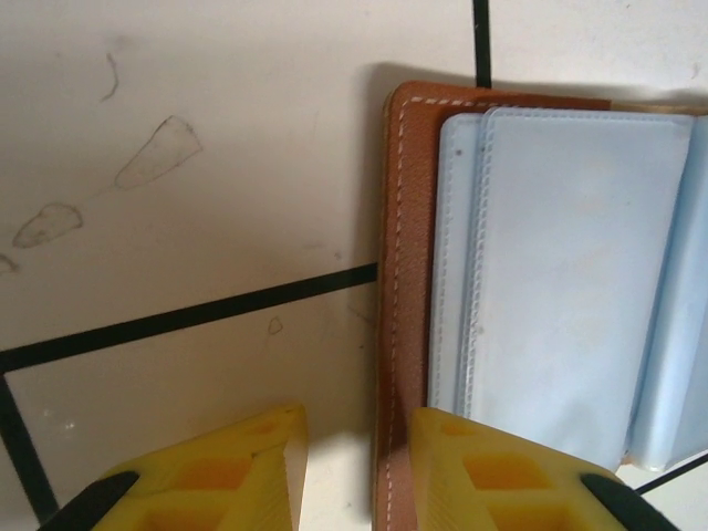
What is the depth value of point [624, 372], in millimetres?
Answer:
The camera is 113 mm from point [624, 372].
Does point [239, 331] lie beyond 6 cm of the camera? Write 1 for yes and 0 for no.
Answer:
1
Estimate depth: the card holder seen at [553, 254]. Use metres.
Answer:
Somewhere near 0.095 m.
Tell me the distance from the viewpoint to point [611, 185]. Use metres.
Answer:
Close to 0.095 m.
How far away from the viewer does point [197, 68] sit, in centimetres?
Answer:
Somewhere near 7.2 cm.
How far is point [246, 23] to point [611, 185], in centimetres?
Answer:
About 8.1 cm, straight-line.
